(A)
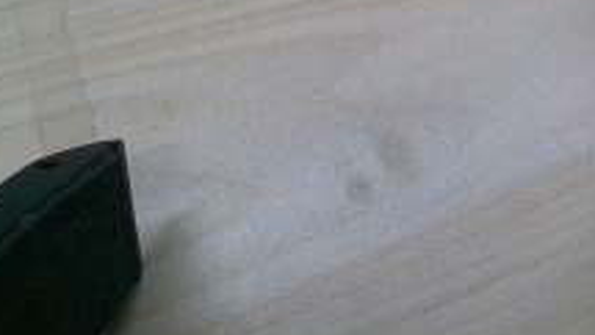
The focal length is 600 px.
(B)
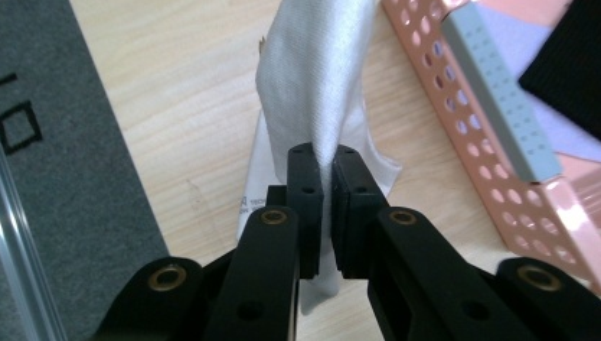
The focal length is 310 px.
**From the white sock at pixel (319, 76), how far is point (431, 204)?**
Approx. 144 mm

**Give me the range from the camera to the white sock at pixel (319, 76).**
Approx. 98 mm

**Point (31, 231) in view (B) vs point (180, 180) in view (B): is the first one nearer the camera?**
No

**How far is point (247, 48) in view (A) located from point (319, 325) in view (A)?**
Approx. 53 mm

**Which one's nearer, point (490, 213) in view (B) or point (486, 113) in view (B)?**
Point (486, 113) in view (B)

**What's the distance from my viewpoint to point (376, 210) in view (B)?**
Approx. 83 mm

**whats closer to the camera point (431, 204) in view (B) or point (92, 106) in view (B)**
Point (431, 204) in view (B)

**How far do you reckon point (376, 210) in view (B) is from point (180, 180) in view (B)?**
Approx. 161 mm

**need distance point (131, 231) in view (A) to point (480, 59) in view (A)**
Approx. 67 mm

